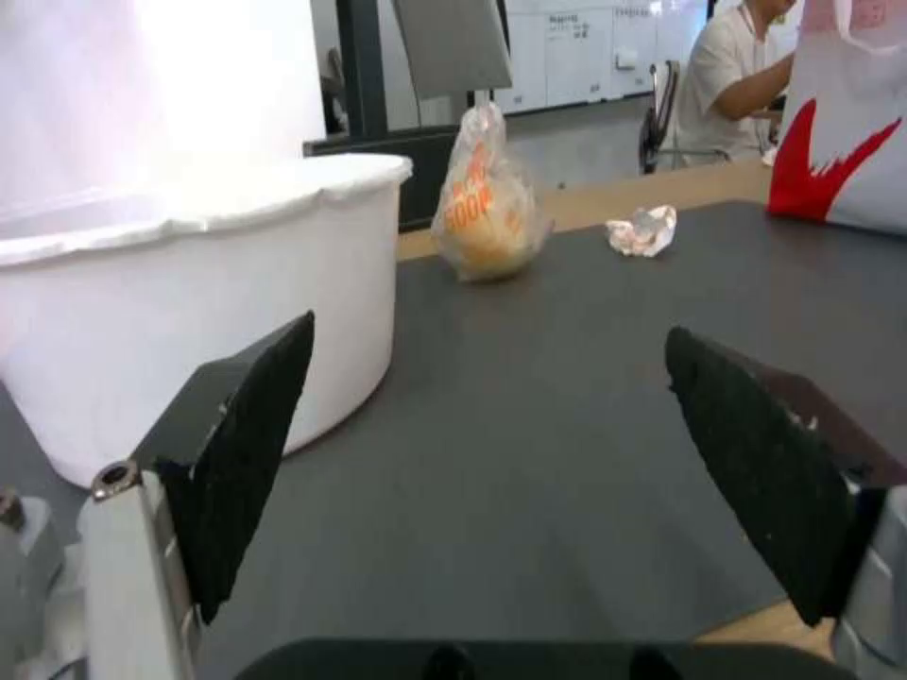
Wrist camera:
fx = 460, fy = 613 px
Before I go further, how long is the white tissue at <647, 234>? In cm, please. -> Roughly 5.7 cm.
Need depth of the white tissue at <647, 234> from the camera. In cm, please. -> Roughly 40.1 cm.
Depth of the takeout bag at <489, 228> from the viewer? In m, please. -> Roughly 0.353 m.
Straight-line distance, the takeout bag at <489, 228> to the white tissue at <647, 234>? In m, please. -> Roughly 0.150 m.
